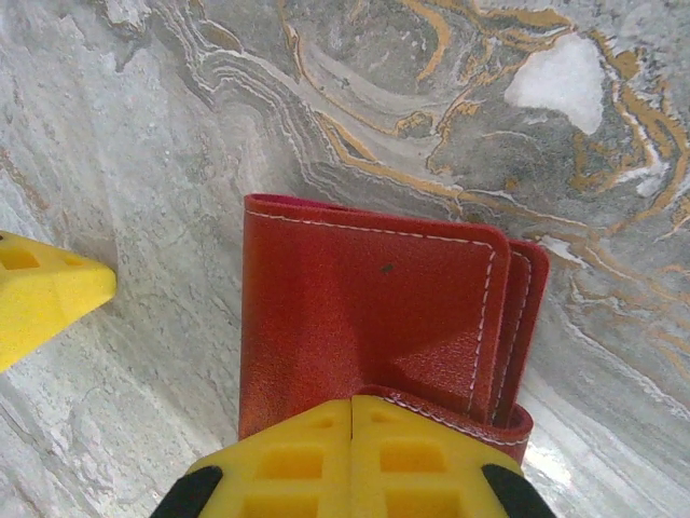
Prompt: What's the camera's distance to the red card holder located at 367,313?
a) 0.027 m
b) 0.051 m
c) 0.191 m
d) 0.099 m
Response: d

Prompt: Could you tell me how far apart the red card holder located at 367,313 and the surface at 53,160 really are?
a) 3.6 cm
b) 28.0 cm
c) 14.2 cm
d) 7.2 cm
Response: c

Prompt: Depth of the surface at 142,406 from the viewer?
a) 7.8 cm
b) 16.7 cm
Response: b

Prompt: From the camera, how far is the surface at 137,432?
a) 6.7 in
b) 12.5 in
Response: a

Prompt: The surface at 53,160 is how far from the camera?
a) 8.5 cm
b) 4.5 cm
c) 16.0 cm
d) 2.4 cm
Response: c

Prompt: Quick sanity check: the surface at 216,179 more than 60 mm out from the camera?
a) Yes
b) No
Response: a

